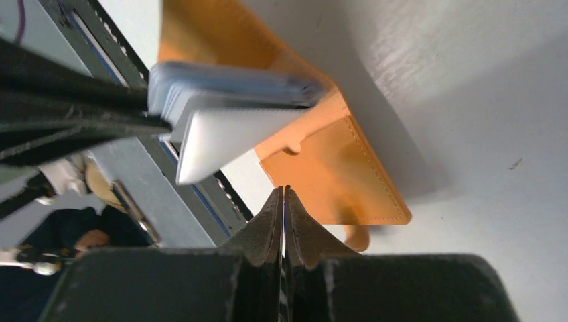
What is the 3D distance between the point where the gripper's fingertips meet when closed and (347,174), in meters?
0.035

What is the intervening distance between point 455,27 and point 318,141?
79mm

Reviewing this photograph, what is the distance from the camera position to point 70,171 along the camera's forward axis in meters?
0.874

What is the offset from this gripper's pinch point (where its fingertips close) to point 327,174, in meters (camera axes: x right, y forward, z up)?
(0.025, 0.014, 0.010)

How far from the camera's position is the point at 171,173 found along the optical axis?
0.354 meters

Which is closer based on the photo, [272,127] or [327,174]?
[272,127]

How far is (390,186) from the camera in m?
0.136

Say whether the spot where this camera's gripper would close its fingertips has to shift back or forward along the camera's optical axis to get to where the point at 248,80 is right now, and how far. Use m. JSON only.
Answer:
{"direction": "back", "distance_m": 0.034}

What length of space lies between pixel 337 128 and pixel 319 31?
1.81 inches

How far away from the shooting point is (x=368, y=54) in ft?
0.409

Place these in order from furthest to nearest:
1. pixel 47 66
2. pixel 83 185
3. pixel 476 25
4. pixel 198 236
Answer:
1. pixel 83 185
2. pixel 198 236
3. pixel 47 66
4. pixel 476 25

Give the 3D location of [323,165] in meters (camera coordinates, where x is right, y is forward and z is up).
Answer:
(0.021, 0.163, -0.002)

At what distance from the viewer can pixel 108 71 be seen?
0.332 m

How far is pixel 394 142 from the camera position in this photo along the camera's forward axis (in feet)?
0.450

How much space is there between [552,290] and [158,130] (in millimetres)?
193

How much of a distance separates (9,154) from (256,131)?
0.118 meters

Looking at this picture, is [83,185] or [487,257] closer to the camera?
[487,257]

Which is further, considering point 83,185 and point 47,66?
point 83,185

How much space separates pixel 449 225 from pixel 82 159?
882 millimetres

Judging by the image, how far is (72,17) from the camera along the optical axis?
329mm

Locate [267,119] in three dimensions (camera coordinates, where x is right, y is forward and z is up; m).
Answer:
(-0.009, 0.131, 0.019)

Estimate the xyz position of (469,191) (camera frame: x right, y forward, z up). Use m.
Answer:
(0.079, 0.124, -0.013)

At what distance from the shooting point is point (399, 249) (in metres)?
0.169

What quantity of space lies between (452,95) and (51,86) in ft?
0.522

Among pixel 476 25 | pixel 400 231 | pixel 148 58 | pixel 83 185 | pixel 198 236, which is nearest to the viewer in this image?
pixel 476 25

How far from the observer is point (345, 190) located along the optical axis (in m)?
0.160

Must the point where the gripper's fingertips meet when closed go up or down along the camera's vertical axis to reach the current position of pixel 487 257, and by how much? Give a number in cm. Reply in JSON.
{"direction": "down", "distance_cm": 2.8}
